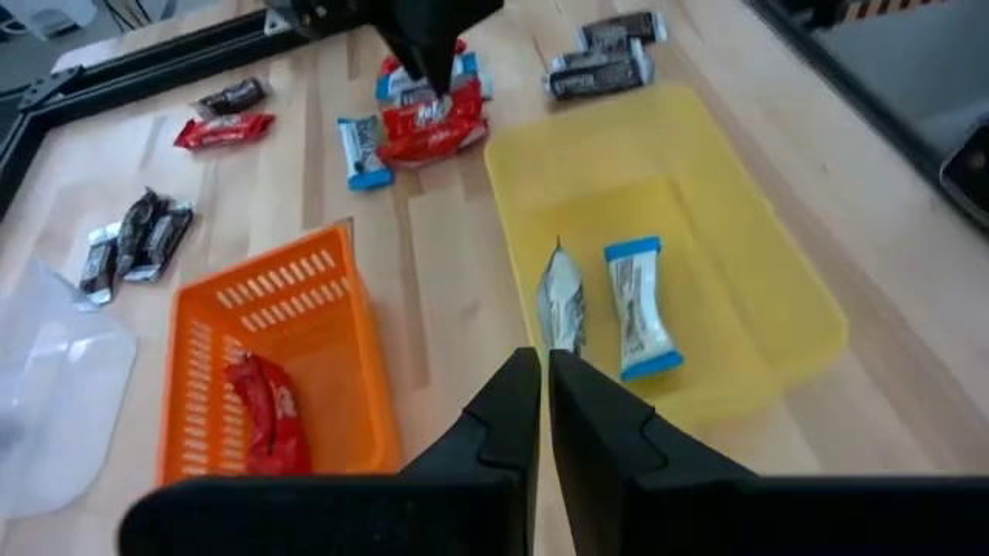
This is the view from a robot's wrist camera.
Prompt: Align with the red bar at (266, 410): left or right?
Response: left

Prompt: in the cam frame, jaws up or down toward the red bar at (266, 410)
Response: down

